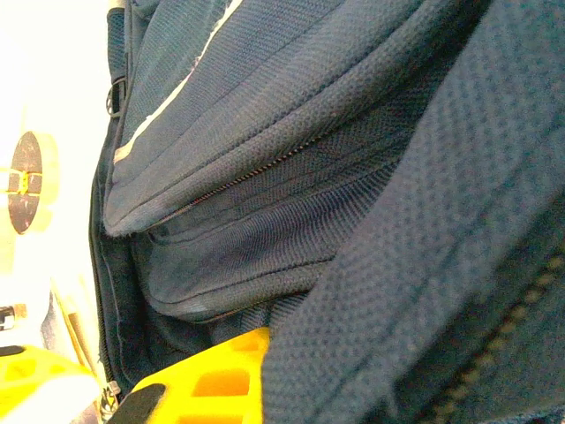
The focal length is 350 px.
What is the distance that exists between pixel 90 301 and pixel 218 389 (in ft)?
1.297

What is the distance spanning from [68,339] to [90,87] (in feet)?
0.993

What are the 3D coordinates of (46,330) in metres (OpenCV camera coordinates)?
(-0.322, 0.158, 0.470)

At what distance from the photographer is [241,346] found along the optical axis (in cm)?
7.9

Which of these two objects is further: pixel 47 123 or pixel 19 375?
pixel 47 123

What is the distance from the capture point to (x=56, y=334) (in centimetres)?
44.3

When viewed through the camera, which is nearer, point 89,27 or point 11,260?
point 89,27

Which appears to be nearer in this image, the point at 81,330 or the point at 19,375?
the point at 19,375

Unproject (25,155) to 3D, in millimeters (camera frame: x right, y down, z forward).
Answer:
(-381, -89, 510)

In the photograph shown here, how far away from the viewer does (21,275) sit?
0.552 m

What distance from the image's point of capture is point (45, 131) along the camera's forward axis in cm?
51.8

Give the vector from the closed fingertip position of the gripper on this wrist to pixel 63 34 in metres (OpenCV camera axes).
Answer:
(-0.316, -0.295, 0.403)

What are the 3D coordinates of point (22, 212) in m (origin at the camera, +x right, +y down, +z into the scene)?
(-0.380, -0.004, 0.503)

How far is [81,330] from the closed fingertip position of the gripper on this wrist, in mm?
374

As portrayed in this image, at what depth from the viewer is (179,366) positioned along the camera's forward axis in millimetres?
71

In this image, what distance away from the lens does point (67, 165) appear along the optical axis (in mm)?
461

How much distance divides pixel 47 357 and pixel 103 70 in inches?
14.39

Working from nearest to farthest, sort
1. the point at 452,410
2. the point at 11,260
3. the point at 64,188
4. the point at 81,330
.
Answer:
the point at 452,410
the point at 81,330
the point at 64,188
the point at 11,260

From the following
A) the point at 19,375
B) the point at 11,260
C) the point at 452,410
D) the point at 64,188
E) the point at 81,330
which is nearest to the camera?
the point at 452,410

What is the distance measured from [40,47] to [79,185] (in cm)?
29.5

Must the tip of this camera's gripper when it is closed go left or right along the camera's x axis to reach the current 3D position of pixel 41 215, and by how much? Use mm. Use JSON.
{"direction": "left", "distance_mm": 331}

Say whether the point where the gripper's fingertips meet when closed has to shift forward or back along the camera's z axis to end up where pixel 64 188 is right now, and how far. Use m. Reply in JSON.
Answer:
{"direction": "forward", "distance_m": 0.372}

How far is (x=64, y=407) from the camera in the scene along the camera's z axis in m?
0.149

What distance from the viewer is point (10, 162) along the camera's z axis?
62.9cm

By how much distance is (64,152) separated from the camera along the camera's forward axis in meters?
0.472

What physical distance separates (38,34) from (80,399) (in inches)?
24.97
